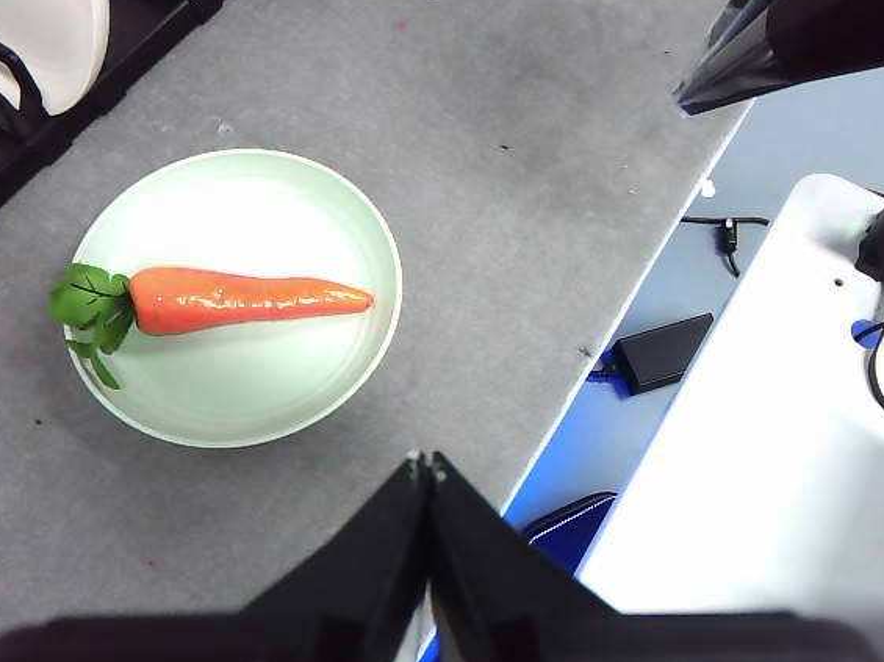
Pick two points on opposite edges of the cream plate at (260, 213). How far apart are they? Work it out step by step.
True span ≈ 19.0 cm
Edge pixels: (236, 151), (236, 445)
Span in pixels = 445 − 151 = 294 px
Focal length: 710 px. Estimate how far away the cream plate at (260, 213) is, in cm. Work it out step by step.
Distance from the camera = focal length × true span / span in pixels = 710 × 19.0 / 294 = 45.9 cm
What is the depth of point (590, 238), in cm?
47.3
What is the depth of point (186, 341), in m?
0.439
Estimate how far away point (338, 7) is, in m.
0.545
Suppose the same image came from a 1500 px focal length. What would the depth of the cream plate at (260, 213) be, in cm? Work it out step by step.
Distance from the camera = focal length × true span / span in pixels = 1500 × 19.0 / 294 = 96.9 cm
